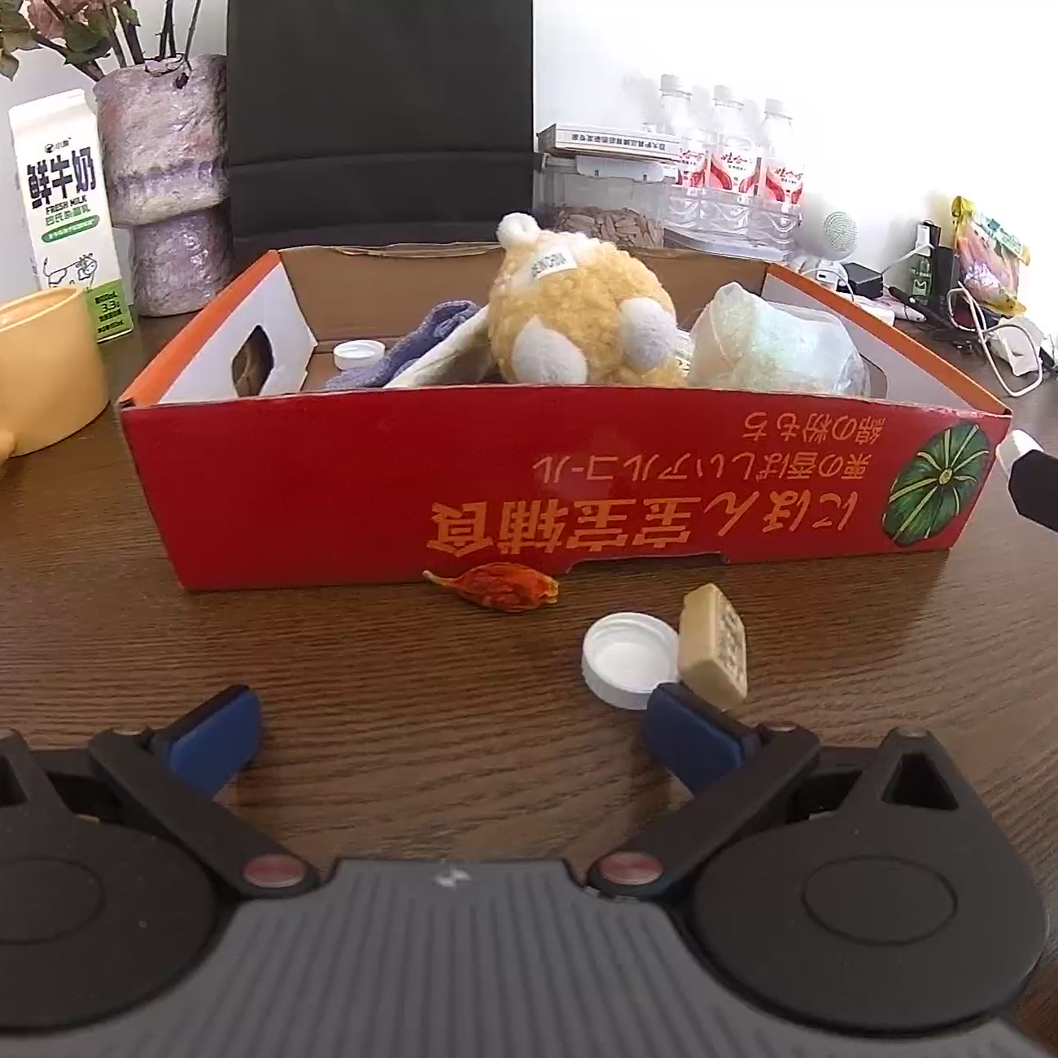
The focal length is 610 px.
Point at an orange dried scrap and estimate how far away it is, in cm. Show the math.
Position in the image: (500, 585)
Opposite edges: (444, 587), (558, 587)
Apparent size = 558 - 444 = 114 px
Real size ≈ 3.5 cm
Depth = focal length · real size / apparent size = 610 · 3.5 / 114 = 18.7 cm
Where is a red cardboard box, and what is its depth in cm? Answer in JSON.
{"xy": [275, 487], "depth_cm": 16.6}
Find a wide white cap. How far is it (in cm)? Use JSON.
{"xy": [627, 655], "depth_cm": 16.1}
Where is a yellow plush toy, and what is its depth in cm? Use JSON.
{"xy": [573, 313], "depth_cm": 14.7}
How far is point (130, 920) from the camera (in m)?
0.05
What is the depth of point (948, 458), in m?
0.17
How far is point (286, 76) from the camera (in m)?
0.37
